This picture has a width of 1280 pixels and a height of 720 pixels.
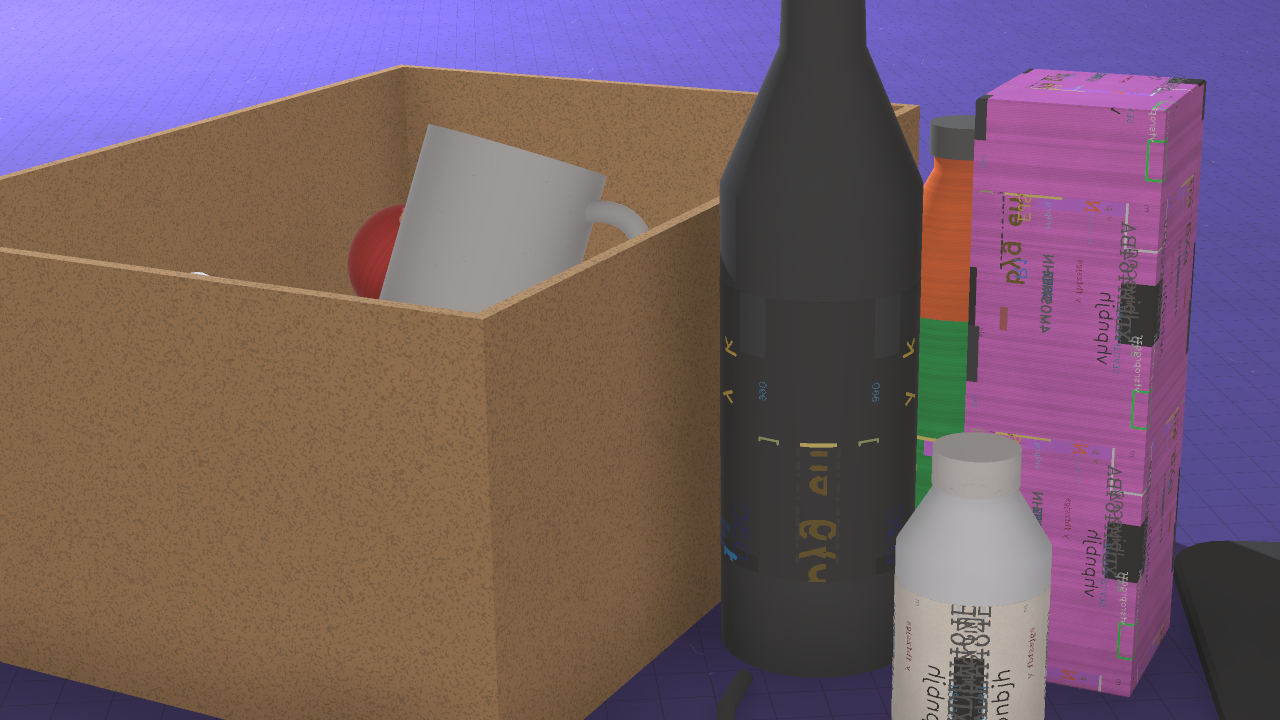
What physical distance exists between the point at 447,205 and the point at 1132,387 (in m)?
0.310

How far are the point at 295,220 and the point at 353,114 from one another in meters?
0.071

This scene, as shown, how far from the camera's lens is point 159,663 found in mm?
787

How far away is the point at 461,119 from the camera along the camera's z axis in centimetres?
113.0

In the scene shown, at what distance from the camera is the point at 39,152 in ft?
5.798

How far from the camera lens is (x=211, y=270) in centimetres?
101.4

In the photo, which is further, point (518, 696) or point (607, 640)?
point (607, 640)

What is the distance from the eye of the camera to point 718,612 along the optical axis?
2.832 feet

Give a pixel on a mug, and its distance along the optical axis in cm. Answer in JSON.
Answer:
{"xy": [492, 222], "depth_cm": 89.8}

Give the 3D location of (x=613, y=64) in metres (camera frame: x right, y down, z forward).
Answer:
(-0.027, -0.303, 2.146)

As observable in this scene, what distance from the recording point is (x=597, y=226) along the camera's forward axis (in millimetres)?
1108

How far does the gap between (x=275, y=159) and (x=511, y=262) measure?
0.203 m

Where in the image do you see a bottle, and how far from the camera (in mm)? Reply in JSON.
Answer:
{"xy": [971, 591], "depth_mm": 699}

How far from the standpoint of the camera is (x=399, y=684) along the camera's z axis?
2.408ft

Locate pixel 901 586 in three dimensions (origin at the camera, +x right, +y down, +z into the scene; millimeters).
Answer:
(90, 78, 718)

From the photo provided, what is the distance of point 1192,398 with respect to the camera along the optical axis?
1114 mm

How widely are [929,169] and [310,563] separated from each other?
100.4cm

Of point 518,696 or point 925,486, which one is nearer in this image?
point 518,696

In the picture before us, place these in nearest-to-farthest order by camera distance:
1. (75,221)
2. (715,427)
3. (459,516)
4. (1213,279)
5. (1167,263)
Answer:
(459,516), (1167,263), (715,427), (75,221), (1213,279)
